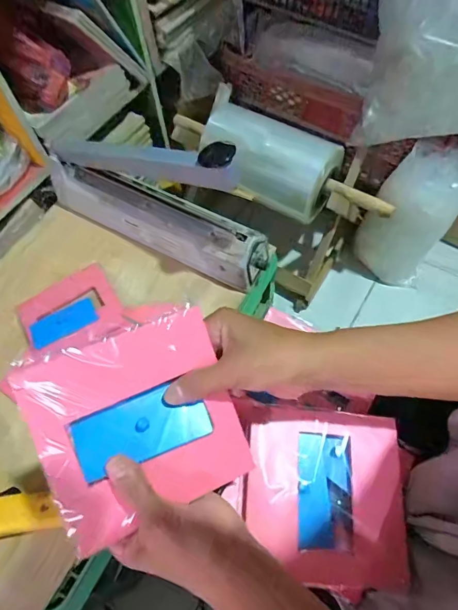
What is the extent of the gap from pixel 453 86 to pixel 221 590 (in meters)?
0.77

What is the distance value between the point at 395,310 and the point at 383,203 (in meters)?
0.34

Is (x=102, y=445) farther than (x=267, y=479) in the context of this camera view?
No

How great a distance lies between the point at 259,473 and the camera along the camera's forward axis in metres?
0.36

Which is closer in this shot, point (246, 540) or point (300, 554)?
point (246, 540)

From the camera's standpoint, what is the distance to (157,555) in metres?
0.28

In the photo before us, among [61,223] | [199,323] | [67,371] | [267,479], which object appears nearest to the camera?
[67,371]

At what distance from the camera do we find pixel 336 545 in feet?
1.13

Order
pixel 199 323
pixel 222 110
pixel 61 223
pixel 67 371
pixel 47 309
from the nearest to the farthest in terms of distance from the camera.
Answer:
pixel 67 371, pixel 199 323, pixel 47 309, pixel 61 223, pixel 222 110

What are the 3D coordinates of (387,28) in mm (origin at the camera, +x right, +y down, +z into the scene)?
(290, -508, 737)

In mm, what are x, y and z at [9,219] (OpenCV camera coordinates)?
(-381, -148, 698)

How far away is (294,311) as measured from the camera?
0.97 meters

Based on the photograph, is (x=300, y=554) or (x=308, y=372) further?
(x=300, y=554)

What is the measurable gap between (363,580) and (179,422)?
204 mm

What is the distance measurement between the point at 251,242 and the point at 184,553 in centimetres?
41.0

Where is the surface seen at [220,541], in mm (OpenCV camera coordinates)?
(-6, 163, 277)

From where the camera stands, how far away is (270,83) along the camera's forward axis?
94.6 cm

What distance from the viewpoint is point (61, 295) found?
0.63 m

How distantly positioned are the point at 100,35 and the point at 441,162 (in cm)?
63.7

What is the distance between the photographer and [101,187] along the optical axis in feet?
2.12

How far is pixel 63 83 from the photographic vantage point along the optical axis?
63.0cm

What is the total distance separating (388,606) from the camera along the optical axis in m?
0.31

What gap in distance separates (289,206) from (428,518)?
64.5 centimetres
